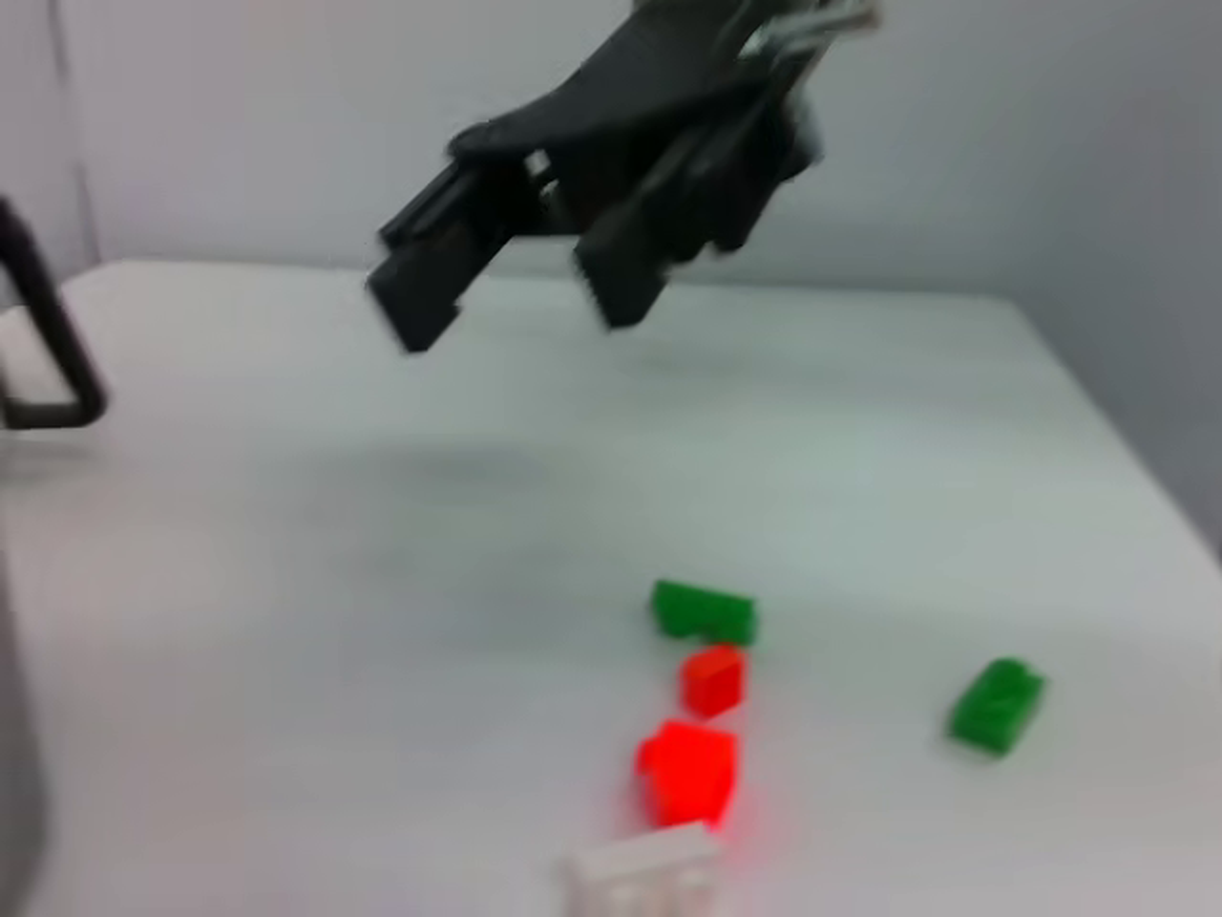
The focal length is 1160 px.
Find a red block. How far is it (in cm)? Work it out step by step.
Position in the image: (690, 763)
Edges: (638, 773), (736, 773)
Span in the image = 736 - 638 = 98 px
True span ~ 2.4 cm
Distance from the camera = focal length * true span / span in the image = 1160 * 2.4 / 98 = 28.4 cm
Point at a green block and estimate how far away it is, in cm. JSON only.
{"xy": [990, 717], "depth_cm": 31.0}
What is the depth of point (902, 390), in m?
0.575
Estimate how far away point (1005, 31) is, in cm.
69.2
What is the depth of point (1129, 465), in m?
0.494
